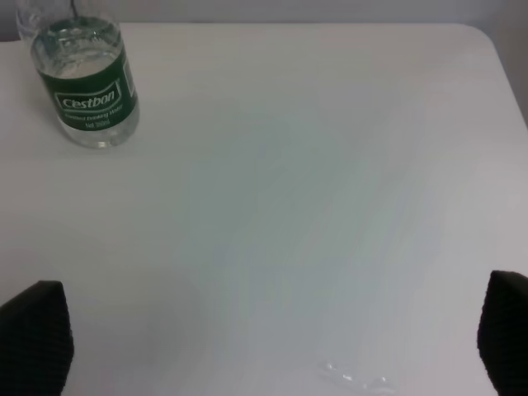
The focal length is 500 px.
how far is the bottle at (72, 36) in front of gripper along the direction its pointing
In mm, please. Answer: approx. 233 mm
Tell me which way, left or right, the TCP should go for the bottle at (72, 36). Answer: left
